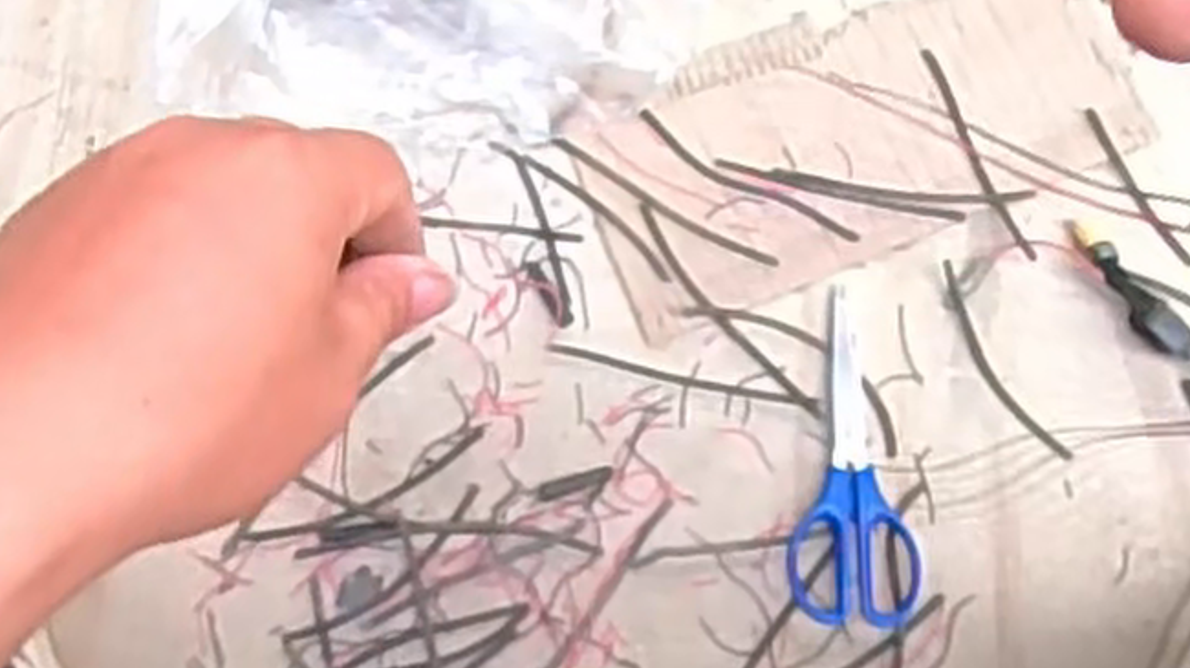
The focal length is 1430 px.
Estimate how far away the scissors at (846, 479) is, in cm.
71.8
